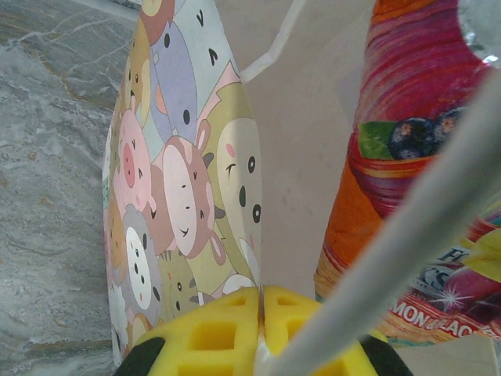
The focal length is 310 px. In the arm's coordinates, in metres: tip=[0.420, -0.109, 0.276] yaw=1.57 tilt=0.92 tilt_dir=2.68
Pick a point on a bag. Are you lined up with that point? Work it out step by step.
Bag: at (421, 76)
Where the gripper would land, going straight down: (129, 299)
Error right in the picture ≈ 0.019 m
Error up in the picture ≈ 0.055 m
Picture right, in the arm's axes = (cos(yaw), sin(yaw)) = (cos(1.57), sin(1.57)) = (0.001, 1.000)
Picture up, in the arm's axes = (-sin(yaw), cos(yaw)) = (-1.000, 0.001)
Move = error right * picture right + error up * picture up = 0.019 * (0.001, 1.000) + 0.055 * (-1.000, 0.001) = (-0.055, 0.019) m
Target = tip + move = (0.420, -0.109) + (-0.055, 0.019) = (0.365, -0.090) m
Distance to move = sqrt((-0.055)^2 + 0.019^2) = 0.058 m
Lined up (within 0.02 m)? 0.058 >= 0.02, so no
